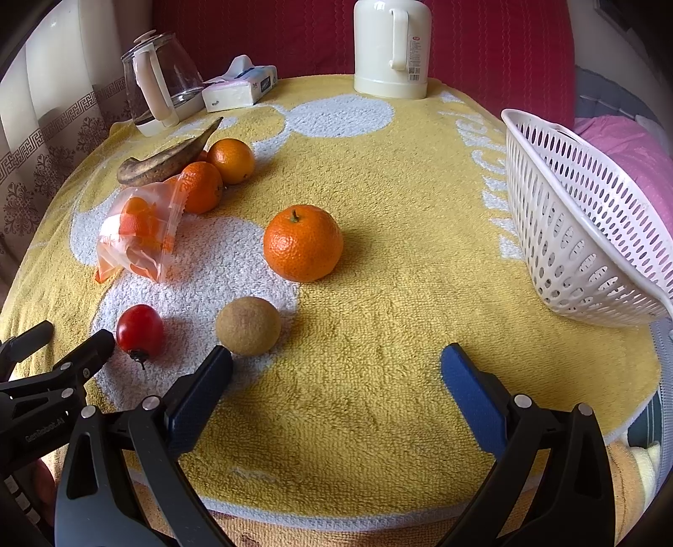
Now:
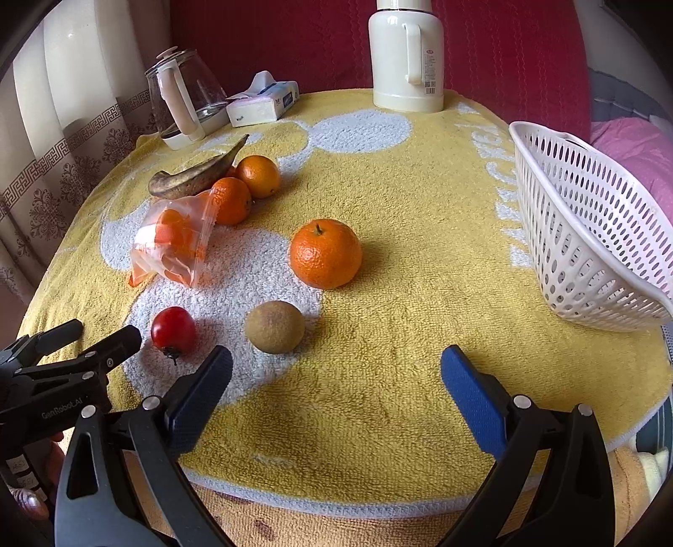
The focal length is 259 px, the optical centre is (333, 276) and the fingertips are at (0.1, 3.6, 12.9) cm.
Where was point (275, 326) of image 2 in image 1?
[248, 326]
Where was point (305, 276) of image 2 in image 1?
[280, 268]
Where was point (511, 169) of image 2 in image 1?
[497, 158]
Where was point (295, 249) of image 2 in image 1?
[270, 238]
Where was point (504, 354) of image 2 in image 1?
[496, 352]
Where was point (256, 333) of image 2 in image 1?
[227, 334]
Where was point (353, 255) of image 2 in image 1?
[333, 244]
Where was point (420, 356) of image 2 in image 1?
[409, 356]
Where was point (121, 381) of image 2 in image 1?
[92, 387]
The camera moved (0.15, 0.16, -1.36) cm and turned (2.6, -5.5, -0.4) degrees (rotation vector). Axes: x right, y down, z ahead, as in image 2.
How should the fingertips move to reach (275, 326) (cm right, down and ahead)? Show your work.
Match in image 1: (248, 326)
Lens distortion: small
Corrected for the turn = (248, 326) rotated by (-2.6, 5.5, 0.4) degrees = (274, 336)
Parallax in y = 336 − 326 = 10 px
Pixels from centre = 336 − 276 = 60 px
Depth = (focal length × move down − pixels from centre × move ahead) ÷ parallax = (259 × 0.16 − 60 × (-1.36)) ÷ 10 = (41.44 − (-81.6)) ÷ 10 = 123.04 ÷ 10 = 12.3 cm
Right of the camera = (x − centre x) × depth ÷ focal length = (275 − 333) × 12.3 ÷ 259 = -2.8 cm
Down from the camera = (y − centre y) × depth ÷ focal length = (326 − 276) × 12.3 ÷ 259 = 2.4 cm
Offset = (right, down, depth) − fingertips = (-2.8, 2.4, 12.3) − (0.1, 3.6, 12.9) = (-2.9, -1.2, -0.6) cm
Between the fingers? maybe
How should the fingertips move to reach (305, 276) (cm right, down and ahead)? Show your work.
Match in image 1: (280, 268)
Lens distortion: small
Corrected for the turn = (280, 268) rotated by (-2.6, 5.5, 0.4) degrees = (306, 280)
Parallax in y = 280 − 276 = 4 px, too small to triangulate
Depth by eye ≈ 13.7 cm
Right of the camera = (x − centre x) × depth ÷ focal length = (305 − 333) × 13.7 ÷ 259 = -1.5 cm
Down from the camera = (y − centre y) × depth ÷ focal length = (276 − 276) × 13.7 ÷ 259 = 0.0 cm
Offset = (right, down, depth) − fingertips = (-1.5, 0.0, 13.7) − (0.1, 3.6, 12.9) = (-1.6, -3.6, 0.8) cm
Between the fingers? no
